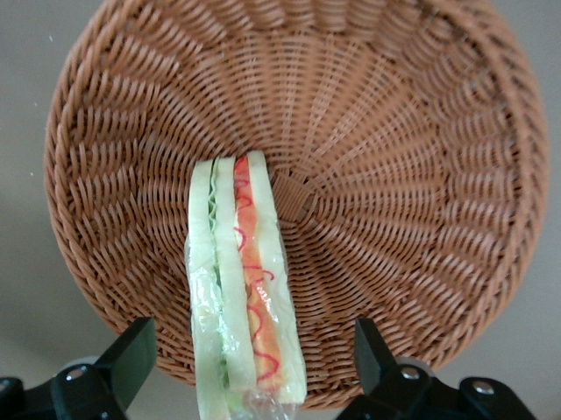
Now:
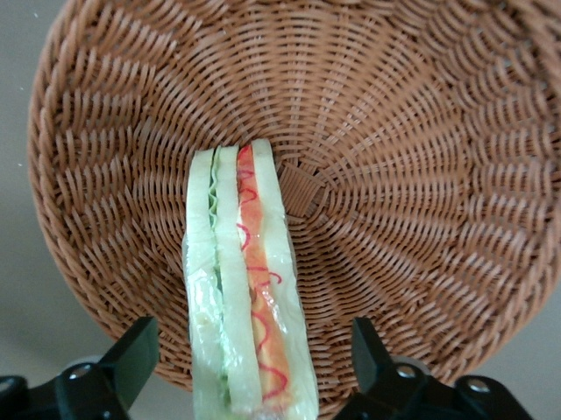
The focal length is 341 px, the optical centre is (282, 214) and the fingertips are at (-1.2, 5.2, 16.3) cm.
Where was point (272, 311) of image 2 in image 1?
[266, 304]
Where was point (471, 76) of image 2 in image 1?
[442, 95]
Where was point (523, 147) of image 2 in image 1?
[489, 158]
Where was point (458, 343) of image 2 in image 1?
[436, 336]
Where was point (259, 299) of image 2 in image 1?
[253, 294]
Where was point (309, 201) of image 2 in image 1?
[300, 207]
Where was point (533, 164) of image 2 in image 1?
[498, 174]
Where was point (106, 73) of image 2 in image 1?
[116, 92]
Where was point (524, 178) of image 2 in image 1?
[491, 186]
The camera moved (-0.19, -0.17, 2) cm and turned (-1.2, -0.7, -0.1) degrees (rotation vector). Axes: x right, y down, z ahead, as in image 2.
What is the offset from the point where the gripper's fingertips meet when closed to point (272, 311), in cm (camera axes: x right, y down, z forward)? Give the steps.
Match in image 1: (266, 304)
Lens distortion: small
With the camera's turn undone = (266, 304) rotated by (1.2, 0.7, 0.1) degrees = (270, 296)
Shift in y = 296 - 311 = -15 px
Pixels from centre = 296 - 214 = 82 px
Depth = (focal length * move down - pixels from centre * move ahead) / shift = (341 * (-0.17) - 82 * 2) / (-15) = (-57.97 - 164) / (-15) = -221.97 / (-15) = 14.8 cm
Right of the camera = (x - centre x) * depth / focal length = (272 - 282) * 14.8 / 341 = -0.4 cm
Down from the camera = (y - centre y) * depth / focal length = (311 - 214) * 14.8 / 341 = 4.2 cm
Offset = (right, down, depth) - fingertips = (-0.4, 4.2, 14.8) - (-1.2, 5.2, 16.3) = (0.8, -1.0, -1.5) cm
Is that point where the fingertips would close? maybe
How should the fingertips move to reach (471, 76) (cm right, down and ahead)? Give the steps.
Match in image 1: (442, 95)
Lens distortion: small
With the camera's turn undone = (442, 95) rotated by (1.2, 0.7, 0.1) degrees = (449, 86)
Shift in x = 449 - 471 = -22 px
Pixels from centre = 449 - 282 = 167 px
Depth = (focal length * move right - pixels from centre * move ahead) / shift = (341 * (-0.19) - 167 * 2) / (-22) = (-64.79 - 334) / (-22) = -398.79 / (-22) = 18.1 cm
Right of the camera = (x - centre x) * depth / focal length = (471 - 282) * 18.1 / 341 = 10.0 cm
Down from the camera = (y - centre y) * depth / focal length = (76 - 214) * 18.1 / 341 = -7.3 cm
Offset = (right, down, depth) - fingertips = (10.0, -7.3, 18.1) - (-1.2, 5.2, 16.3) = (11.2, -12.5, 1.8) cm
Is that point where the fingertips would close? no
